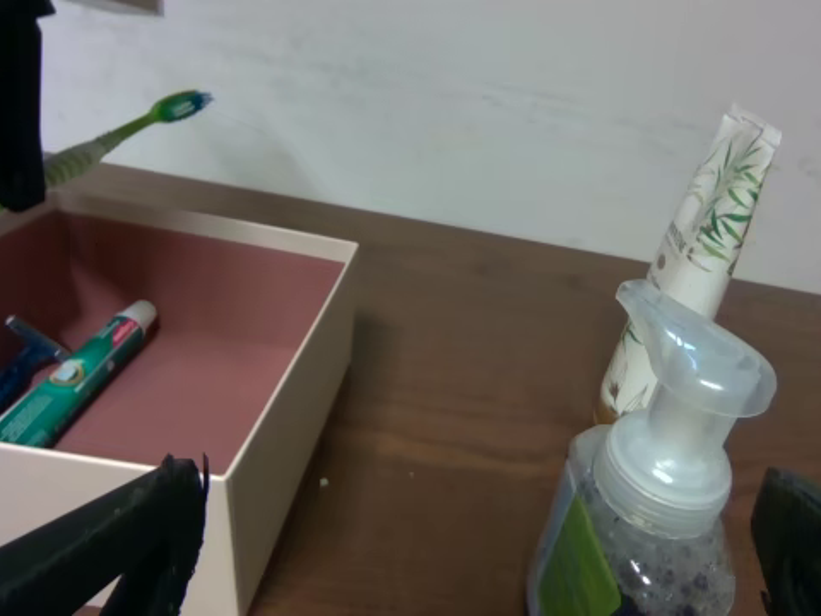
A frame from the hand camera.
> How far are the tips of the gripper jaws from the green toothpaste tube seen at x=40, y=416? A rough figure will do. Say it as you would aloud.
Twenty-nine centimetres.
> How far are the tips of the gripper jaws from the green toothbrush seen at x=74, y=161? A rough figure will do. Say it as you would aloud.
Twenty-nine centimetres.
